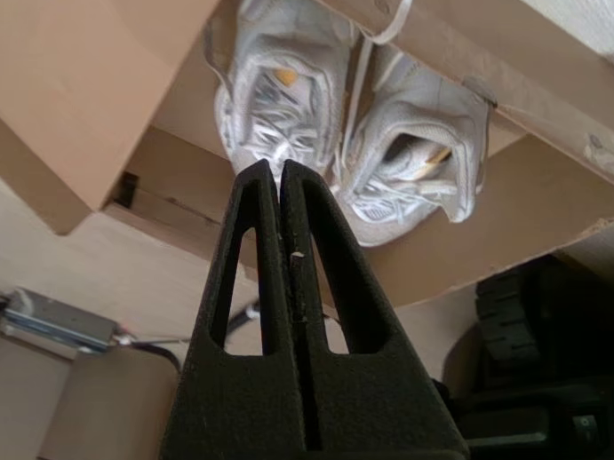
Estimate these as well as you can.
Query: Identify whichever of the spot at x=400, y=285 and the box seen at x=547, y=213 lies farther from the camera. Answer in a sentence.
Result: Checking the spot at x=400, y=285 against the box seen at x=547, y=213, the farther from the camera turns out to be the spot at x=400, y=285.
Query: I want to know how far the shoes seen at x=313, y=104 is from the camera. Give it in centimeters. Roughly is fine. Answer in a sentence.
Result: Measured from the camera, the shoes seen at x=313, y=104 is 42 centimeters away.
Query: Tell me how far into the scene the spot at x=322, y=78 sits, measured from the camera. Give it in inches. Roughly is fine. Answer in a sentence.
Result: The spot at x=322, y=78 is at a depth of 16 inches.
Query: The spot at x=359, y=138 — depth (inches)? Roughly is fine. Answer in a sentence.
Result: Along the camera's viewing axis, the spot at x=359, y=138 is 17 inches out.
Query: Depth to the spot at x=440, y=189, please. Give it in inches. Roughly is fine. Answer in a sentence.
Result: The camera is separated from the spot at x=440, y=189 by 18 inches.
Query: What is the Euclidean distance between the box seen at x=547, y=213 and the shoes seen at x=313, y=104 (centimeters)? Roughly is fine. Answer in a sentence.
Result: The straight-line distance between the box seen at x=547, y=213 and the shoes seen at x=313, y=104 is 20 centimeters.
